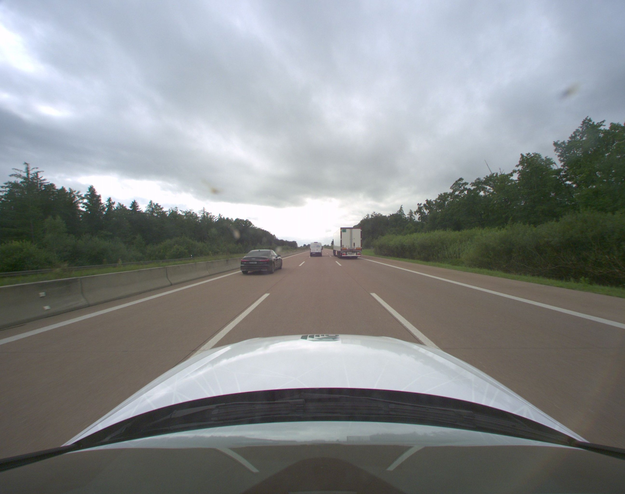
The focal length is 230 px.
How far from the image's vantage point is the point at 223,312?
5.67 m

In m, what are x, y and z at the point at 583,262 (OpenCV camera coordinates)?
(12.90, 0.80, 11.31)

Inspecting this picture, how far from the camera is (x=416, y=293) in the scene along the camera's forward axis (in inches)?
295

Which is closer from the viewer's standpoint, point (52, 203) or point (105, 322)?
point (105, 322)

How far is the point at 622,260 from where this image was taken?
1021 cm

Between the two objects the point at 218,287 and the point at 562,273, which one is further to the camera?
the point at 562,273

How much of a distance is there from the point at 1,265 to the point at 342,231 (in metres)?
43.9

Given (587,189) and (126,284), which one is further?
(587,189)

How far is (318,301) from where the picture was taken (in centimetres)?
657

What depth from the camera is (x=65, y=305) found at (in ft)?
19.2

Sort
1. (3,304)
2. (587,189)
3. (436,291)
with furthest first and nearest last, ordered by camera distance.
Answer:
(587,189)
(436,291)
(3,304)

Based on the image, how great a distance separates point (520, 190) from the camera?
41223 mm

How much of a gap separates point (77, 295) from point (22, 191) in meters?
84.8

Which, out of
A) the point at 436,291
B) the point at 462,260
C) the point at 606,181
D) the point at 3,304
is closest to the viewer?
the point at 3,304

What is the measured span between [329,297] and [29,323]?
687cm

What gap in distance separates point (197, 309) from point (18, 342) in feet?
9.21

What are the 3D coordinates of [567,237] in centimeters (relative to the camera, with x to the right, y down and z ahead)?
(1226, -37, 1144)

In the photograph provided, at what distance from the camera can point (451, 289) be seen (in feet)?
26.4

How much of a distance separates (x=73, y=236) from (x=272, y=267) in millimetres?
44663

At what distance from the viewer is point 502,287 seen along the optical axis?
8366 mm

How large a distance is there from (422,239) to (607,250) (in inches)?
671

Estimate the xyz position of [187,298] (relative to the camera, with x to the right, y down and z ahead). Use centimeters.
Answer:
(-395, 160, 715)

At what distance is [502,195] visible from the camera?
44.4 meters
